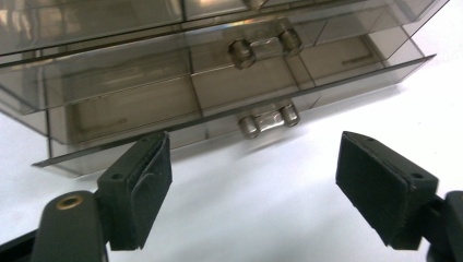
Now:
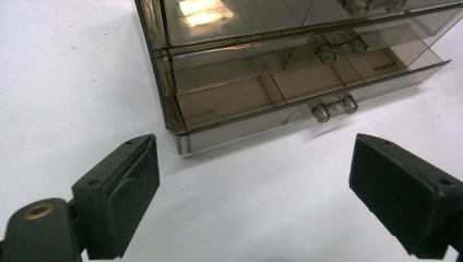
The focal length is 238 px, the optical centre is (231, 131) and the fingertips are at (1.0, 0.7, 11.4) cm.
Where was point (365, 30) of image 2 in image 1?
[306, 17]
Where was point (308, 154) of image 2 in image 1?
[242, 171]
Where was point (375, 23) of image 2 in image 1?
[324, 7]
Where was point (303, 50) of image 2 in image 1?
[209, 49]
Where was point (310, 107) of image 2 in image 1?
[238, 119]
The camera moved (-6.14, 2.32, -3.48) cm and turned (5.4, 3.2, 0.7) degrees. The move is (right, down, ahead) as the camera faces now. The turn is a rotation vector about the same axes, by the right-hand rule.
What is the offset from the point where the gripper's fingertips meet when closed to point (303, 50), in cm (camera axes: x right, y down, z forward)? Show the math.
Same point in image 1: (209, 49)
Lens distortion: small
Without the rotation = (209, 49) rotated by (-5.4, -3.2, -0.7) degrees = (195, 73)
Shift in x = 195 − 303 = -108 px
Pixels from centre = 195 − 231 = -36 px
Depth = (focal length × move right − pixels from centre × move ahead) ÷ shift = (238 × (-6.14) − (-36) × (-3.48)) ÷ (-108) = (-1461.32 − 125.28) ÷ (-108) = -1586.6 ÷ (-108) = 14.7 cm
Right of the camera = (x − centre x) × depth ÷ focal length = (303 − 231) × 14.7 ÷ 238 = 4.4 cm
Down from the camera = (y − centre y) × depth ÷ focal length = (50 − 131) × 14.7 ÷ 238 = -5.0 cm
From the fingertips = (right, down, depth) − fingertips = (4.4, -5.0, 14.7) − (1.0, 0.7, 11.4) = (3.4, -5.7, 3.3) cm
Between the fingers? no
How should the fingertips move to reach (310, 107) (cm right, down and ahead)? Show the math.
Same point in image 1: (238, 119)
Lens distortion: small
Without the rotation = (238, 119) rotated by (-5.4, -3.2, -0.7) degrees = (225, 141)
Shift in x = 225 − 310 = -85 px
Pixels from centre = 225 − 231 = -6 px
Depth = (focal length × move right − pixels from centre × move ahead) ÷ shift = (238 × (-6.14) − (-6) × (-3.48)) ÷ (-85) = (-1461.32 − 20.88) ÷ (-85) = -1482.2 ÷ (-85) = 17.4 cm
Right of the camera = (x − centre x) × depth ÷ focal length = (310 − 231) × 17.4 ÷ 238 = 5.8 cm
Down from the camera = (y − centre y) × depth ÷ focal length = (107 − 131) × 17.4 ÷ 238 = -1.8 cm
From the fingertips = (right, down, depth) − fingertips = (5.8, -1.8, 17.4) − (1.0, 0.7, 11.4) = (4.8, -2.5, 6.0) cm
Between the fingers? no
